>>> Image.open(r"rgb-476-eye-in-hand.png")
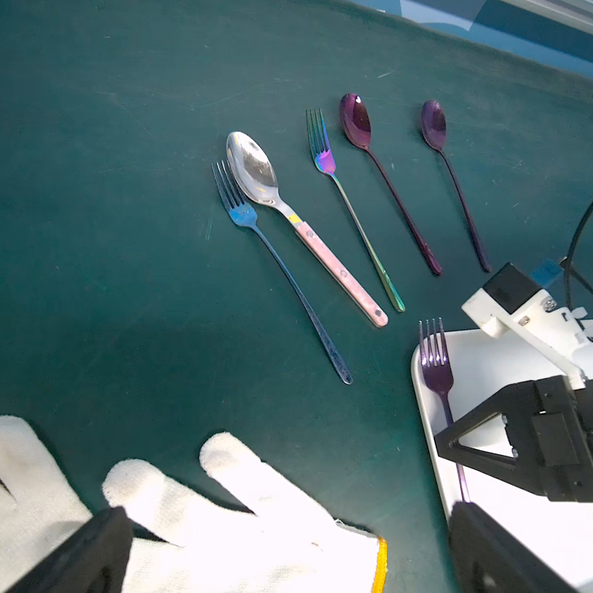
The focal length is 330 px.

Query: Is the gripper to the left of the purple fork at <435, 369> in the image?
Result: yep
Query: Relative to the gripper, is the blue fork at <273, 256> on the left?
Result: yep
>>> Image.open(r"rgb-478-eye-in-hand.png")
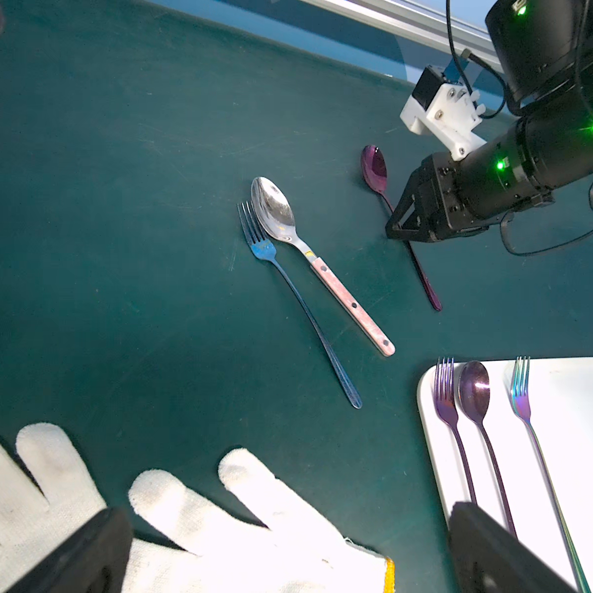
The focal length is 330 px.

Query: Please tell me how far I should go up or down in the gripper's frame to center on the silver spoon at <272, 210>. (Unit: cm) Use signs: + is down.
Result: -2.6
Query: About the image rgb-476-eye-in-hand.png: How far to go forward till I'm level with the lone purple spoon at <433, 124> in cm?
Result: 38.6
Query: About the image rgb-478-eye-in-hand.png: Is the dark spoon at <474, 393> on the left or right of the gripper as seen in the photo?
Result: right
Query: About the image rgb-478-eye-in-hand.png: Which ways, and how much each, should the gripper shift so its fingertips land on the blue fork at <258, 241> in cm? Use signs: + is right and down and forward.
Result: [-3.1, -0.1, +25.8]
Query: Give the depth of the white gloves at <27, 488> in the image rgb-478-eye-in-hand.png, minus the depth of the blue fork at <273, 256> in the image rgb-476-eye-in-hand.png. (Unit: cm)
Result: -8.7
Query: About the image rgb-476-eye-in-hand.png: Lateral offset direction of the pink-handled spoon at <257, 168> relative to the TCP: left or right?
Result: left
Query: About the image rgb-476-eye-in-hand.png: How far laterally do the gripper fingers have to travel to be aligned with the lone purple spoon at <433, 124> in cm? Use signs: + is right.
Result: +17.1
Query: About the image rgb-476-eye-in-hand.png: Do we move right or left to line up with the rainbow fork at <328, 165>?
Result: right
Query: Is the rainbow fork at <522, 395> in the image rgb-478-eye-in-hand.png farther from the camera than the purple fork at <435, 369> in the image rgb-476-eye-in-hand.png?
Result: yep
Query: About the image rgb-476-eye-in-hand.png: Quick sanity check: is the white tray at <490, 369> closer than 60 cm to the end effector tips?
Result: yep
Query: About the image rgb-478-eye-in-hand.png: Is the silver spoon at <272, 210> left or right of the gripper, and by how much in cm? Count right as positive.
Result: -1.7
